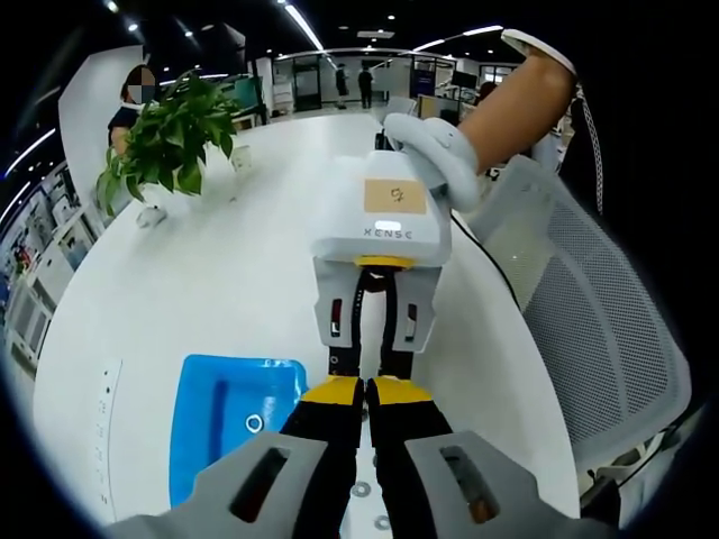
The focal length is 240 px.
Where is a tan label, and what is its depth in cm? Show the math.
Location: (385, 195)
Edges: (365, 195), (425, 197)
Size in the image = √((425 − 365)² + (197 − 195)²) = 60 px
Actual size ≈ 2.5 cm
Distance from the camera = focal length × actual size ÷ size in the image = 240 × 2.5 ÷ 60 = 10.0 cm
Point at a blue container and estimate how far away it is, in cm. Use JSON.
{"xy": [230, 399], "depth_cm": 18.7}
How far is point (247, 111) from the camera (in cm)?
124.1
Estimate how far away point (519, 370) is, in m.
0.205
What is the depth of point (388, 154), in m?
0.100
